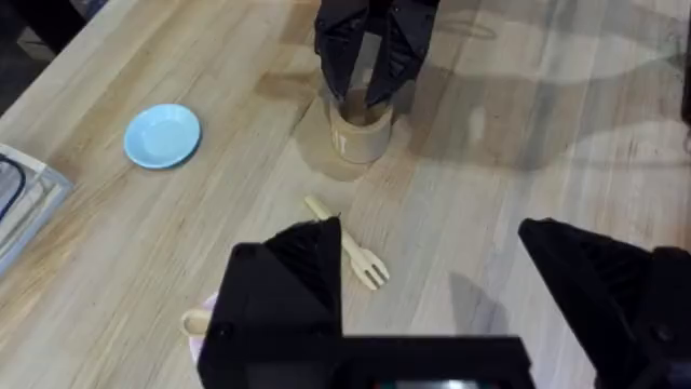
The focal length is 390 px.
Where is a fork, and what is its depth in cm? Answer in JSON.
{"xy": [368, 266], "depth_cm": 36.0}
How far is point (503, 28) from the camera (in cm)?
48.3
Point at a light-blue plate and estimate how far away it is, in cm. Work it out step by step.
Location: (164, 131)
Opposite edges: (124, 136), (200, 136)
Apparent span = 200 - 124 = 76 px
Real span ≈ 8.0 cm
Depth = focal length * real span / apparent span = 390 * 8.0 / 76 = 41.1 cm
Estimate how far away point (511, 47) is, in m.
0.470
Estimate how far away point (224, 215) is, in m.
0.387
